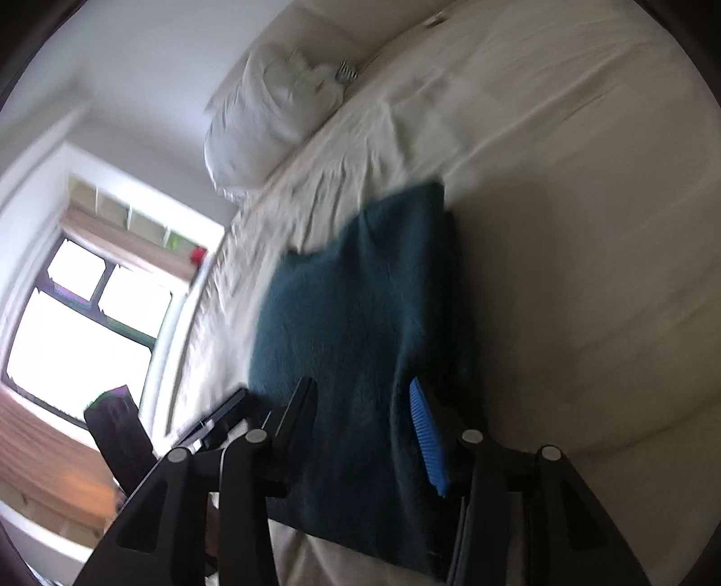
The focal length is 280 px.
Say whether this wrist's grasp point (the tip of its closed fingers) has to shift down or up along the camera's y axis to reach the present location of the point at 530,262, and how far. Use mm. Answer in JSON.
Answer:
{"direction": "up", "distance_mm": 66}

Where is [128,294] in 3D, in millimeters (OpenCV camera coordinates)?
(-2173, -172, 1888)

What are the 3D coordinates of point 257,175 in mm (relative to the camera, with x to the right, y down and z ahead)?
(-452, -595, 1034)

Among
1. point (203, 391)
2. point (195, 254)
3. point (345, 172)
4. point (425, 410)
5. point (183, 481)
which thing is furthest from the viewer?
point (195, 254)

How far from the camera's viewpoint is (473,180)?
0.642ft

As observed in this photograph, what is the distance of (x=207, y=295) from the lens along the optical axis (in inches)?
36.61

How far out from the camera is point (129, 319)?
1.853 meters

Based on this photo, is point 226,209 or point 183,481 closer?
point 183,481

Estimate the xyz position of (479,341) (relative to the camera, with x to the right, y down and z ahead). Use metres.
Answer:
(0.065, 0.016, 0.144)

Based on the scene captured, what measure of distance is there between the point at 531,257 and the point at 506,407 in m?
0.085

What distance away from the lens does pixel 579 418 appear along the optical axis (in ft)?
0.284

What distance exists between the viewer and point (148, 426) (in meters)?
1.623

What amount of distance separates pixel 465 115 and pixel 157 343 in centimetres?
266.5

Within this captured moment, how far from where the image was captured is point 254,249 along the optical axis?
649 mm

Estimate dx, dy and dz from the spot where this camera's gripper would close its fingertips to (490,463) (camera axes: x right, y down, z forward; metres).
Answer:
(0.034, 0.004, -0.068)

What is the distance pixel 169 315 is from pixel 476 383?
2.726 metres

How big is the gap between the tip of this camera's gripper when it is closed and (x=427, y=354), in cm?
3.5

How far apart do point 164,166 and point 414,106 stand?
226.0 centimetres

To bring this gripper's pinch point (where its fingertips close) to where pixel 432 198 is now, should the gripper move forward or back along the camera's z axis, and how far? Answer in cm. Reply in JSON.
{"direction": "forward", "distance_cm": 5.3}

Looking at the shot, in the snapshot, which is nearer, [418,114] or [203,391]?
[418,114]

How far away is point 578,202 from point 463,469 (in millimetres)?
160

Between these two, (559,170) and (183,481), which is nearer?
(183,481)

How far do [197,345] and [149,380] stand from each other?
5.760ft

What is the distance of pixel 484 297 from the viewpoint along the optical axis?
152 millimetres

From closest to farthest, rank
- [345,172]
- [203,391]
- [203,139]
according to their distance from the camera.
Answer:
1. [345,172]
2. [203,391]
3. [203,139]

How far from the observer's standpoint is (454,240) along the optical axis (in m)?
0.187

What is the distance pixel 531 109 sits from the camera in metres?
0.168
